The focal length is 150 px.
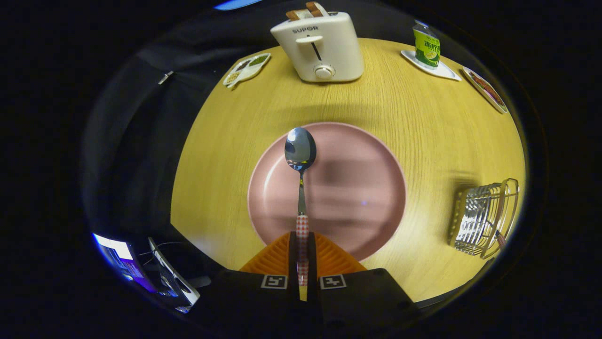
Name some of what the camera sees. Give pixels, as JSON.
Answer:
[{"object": "white toaster", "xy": [320, 47]}]

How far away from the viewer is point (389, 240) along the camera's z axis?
137 mm

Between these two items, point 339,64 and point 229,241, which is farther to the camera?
point 229,241

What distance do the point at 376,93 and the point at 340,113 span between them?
81 mm

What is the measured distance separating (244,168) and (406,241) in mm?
284

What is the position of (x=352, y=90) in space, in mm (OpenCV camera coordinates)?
(83, -171, 222)

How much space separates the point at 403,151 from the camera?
178mm

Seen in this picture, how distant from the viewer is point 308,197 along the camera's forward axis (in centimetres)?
20.3

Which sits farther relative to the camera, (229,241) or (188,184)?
(188,184)

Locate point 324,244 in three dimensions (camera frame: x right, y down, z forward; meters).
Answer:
(0.017, 0.066, 0.118)

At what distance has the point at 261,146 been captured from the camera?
255 mm

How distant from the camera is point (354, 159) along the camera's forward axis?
0.191 metres

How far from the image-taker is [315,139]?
0.211m

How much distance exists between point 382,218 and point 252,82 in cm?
45.7

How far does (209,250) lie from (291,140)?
321 millimetres

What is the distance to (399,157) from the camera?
17.9 centimetres

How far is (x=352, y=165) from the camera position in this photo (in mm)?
191
